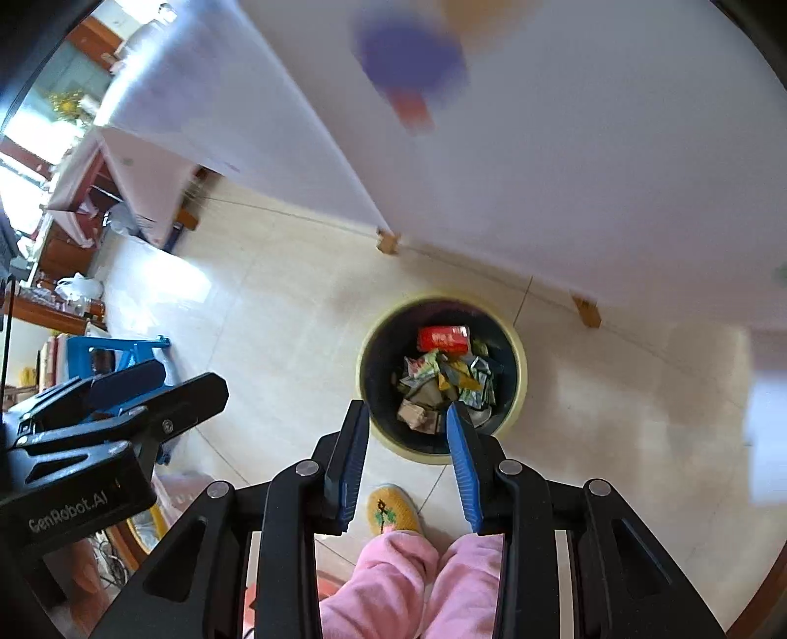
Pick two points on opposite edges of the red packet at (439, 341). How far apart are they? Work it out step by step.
Real span ~ 9.3 cm
Edges: (417, 341), (470, 341)
Span in the image = 470 - 417 = 53 px
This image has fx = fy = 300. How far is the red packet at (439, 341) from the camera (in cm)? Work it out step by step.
Distance = focal length * real span / span in the image = 300 * 9.3 / 53 = 52.6 cm
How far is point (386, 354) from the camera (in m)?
0.509
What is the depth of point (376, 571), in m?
0.433
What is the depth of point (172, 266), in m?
1.064
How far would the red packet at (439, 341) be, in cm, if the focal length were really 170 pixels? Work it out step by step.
Distance = focal length * real span / span in the image = 170 * 9.3 / 53 = 29.8 cm
